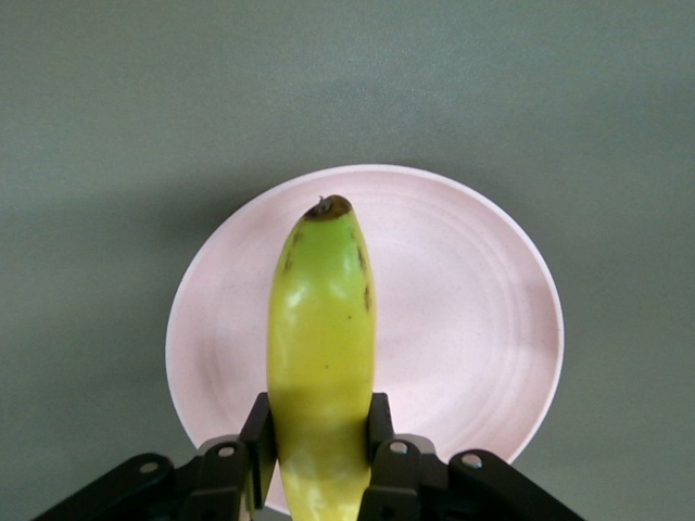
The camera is 21 cm above the table.
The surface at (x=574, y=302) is 0 cm above the table.
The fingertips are 7 cm off the table.
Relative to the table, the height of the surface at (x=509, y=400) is 2 cm.
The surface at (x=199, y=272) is 2 cm above the table.
